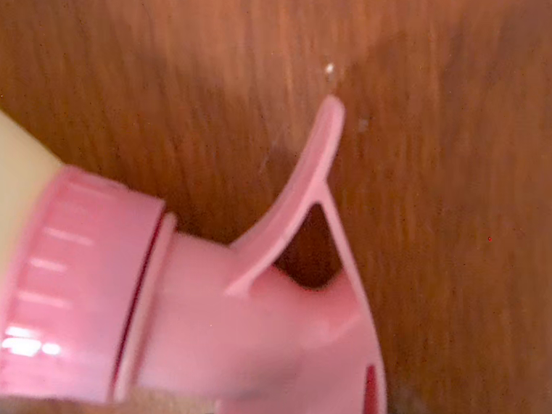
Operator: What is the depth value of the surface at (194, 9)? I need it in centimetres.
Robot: Roughly 8.0 cm
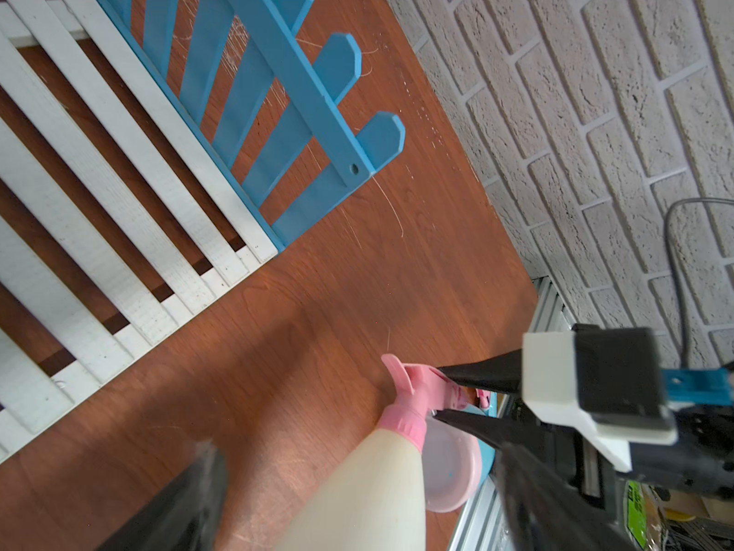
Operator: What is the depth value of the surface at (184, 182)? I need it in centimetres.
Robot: Roughly 24.6 cm
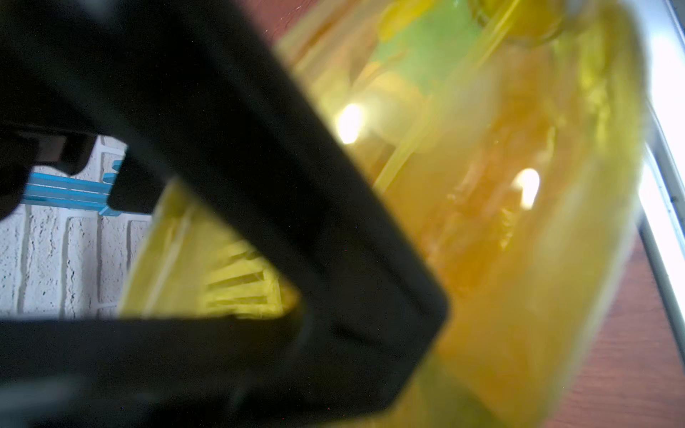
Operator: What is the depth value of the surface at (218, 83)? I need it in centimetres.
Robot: Roughly 2.7 cm
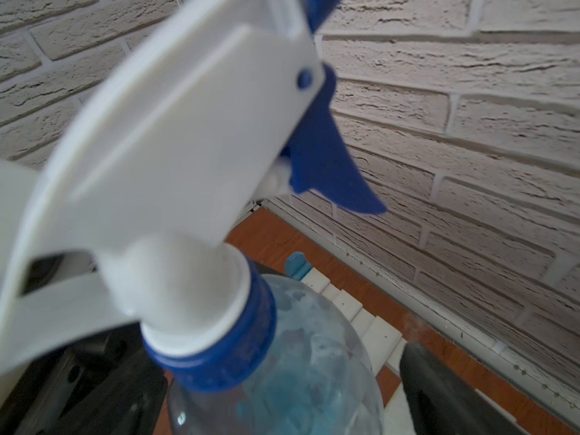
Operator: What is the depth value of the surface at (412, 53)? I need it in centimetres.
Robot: Roughly 26.8 cm
